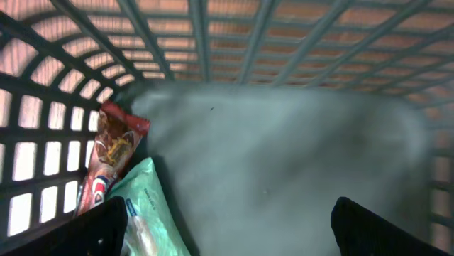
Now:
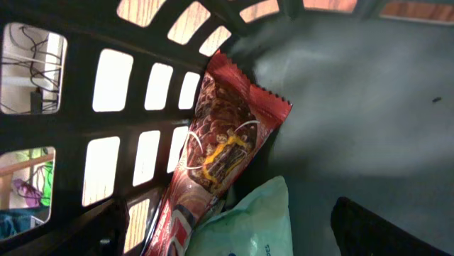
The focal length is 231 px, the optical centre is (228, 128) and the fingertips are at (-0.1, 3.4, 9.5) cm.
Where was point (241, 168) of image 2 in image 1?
[128, 157]
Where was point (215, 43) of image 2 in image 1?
[104, 97]
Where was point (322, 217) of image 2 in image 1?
[176, 176]
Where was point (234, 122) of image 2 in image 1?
[120, 133]
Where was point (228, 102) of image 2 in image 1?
[115, 124]
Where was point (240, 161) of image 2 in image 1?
[126, 152]
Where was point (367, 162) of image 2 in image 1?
[192, 142]
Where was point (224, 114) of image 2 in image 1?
[114, 130]
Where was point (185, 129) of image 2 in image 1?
[92, 141]
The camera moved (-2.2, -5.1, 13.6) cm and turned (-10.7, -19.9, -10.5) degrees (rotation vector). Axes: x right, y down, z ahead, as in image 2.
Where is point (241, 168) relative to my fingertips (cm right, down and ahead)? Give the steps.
In image 1: (128, 157)
Lens distortion: small
With the camera's turn undone = (128, 157) rotated by (10.7, 19.9, 10.5) degrees = (214, 103)
Parallax in y = 103 − 168 = -65 px
Pixels from centre = 103 − 128 = -25 px
Depth = (focal length × move down − pixels from centre × move ahead) ÷ parallax = (231 × (-5.1) − (-25) × 13.6) ÷ (-65) = (-1178.1 − (-340)) ÷ (-65) = -838.1 ÷ (-65) = 12.9 cm
Right of the camera = (x − centre x) × depth ÷ focal length = (241 − 228) × 12.9 ÷ 231 = 0.7 cm
Down from the camera = (y − centre y) × depth ÷ focal length = (168 − 128) × 12.9 ÷ 231 = 2.2 cm
Offset = (right, down, depth) − fingertips = (0.7, 2.2, 12.9) − (-0.1, 3.4, 9.5) = (0.8, -1.2, 3.4) cm
Between the fingers? no
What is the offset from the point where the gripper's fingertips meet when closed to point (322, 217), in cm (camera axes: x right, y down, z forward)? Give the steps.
In image 1: (176, 176)
Lens distortion: small
With the camera's turn undone = (176, 176) rotated by (10.7, 19.9, 10.5) degrees = (254, 129)
Parallax in y = 129 − 217 = -88 px
Pixels from centre = 129 − 128 = 1 px
Depth = (focal length × move down − pixels from centre × move ahead) ÷ parallax = (231 × (-5.1) − 1 × 13.6) ÷ (-88) = (-1178.1 − 13.6) ÷ (-88) = -1191.7 ÷ (-88) = 13.5 cm
Right of the camera = (x − centre x) × depth ÷ focal length = (322 − 228) × 13.5 ÷ 231 = 5.5 cm
Down from the camera = (y − centre y) × depth ÷ focal length = (217 − 128) × 13.5 ÷ 231 = 5.2 cm
Offset = (right, down, depth) − fingertips = (5.5, 5.2, 13.5) − (-0.1, 3.4, 9.5) = (5.6, 1.8, 4.0) cm
Between the fingers? no
